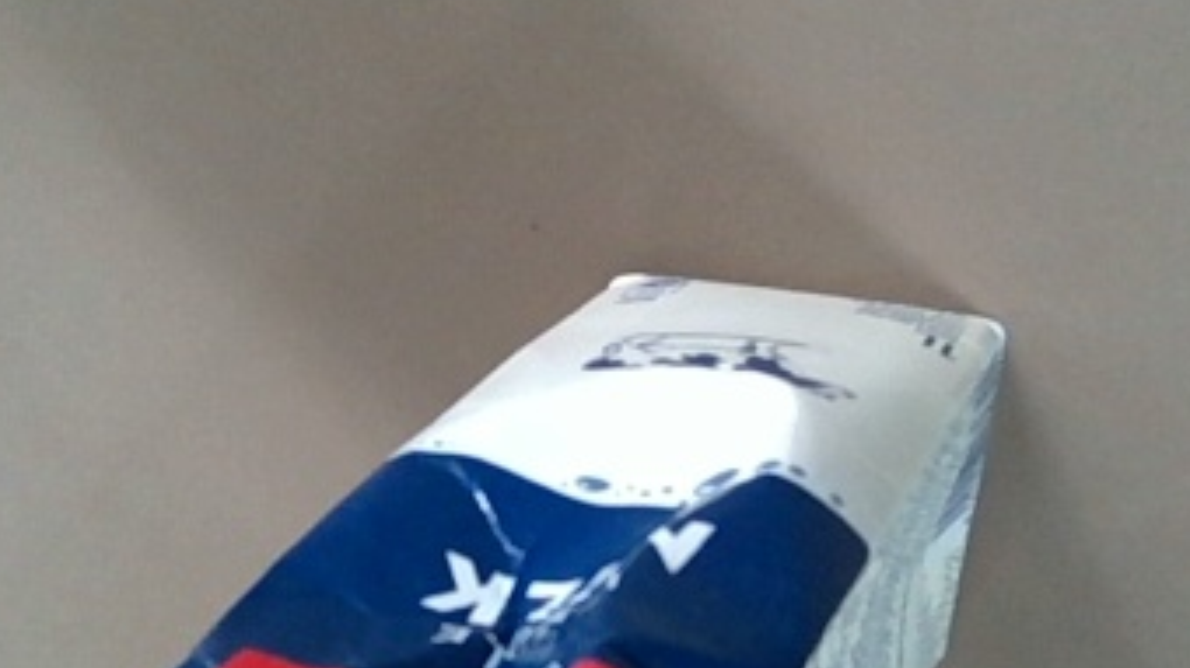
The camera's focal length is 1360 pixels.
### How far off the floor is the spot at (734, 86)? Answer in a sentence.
The spot at (734, 86) is 0.000 m above the floor.

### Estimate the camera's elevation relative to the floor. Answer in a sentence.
The lens's height over the floor is 0.239 m.

